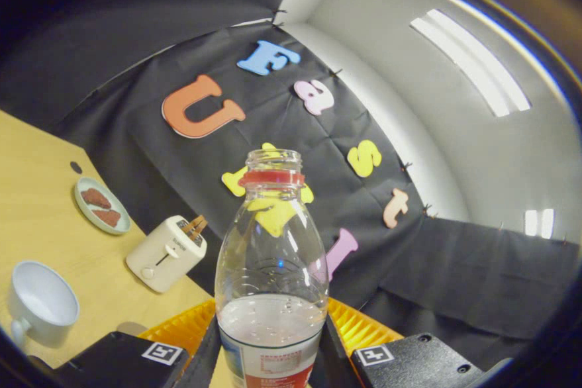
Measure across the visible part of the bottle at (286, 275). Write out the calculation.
True span ≈ 5.8 cm
Endpoints: (215, 271), (329, 278)
Span in pixels = √((329 − 215)² + (278 − 271)²) = 114 px
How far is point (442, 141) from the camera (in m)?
1.457
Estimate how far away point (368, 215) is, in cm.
108.4
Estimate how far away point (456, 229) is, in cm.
105.2
